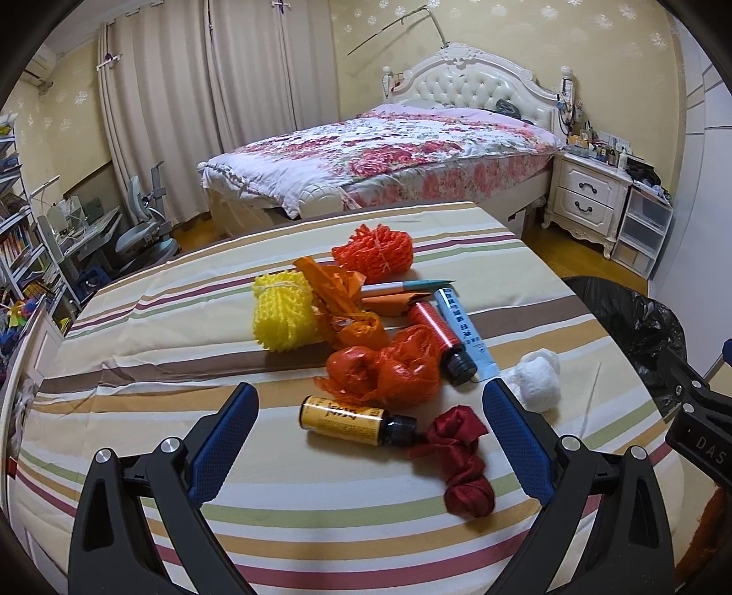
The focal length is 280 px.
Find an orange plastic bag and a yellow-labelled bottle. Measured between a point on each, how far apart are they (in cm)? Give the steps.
Orange plastic bag: pixel (400, 375), depth ≈ 15.7 cm
Yellow-labelled bottle: pixel (374, 426), depth ≈ 15.3 cm
Gap across the image ≈ 3.4 cm
Depth gap = 15.7 - 15.3 = 0.4 cm
Distance = sqrt(gap across the image^2 + depth gap^2) = sqrt(3.4^2 + 0.4^2) = 3.4 cm
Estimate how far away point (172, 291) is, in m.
0.304
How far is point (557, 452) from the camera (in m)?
0.061
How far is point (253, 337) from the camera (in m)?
0.238
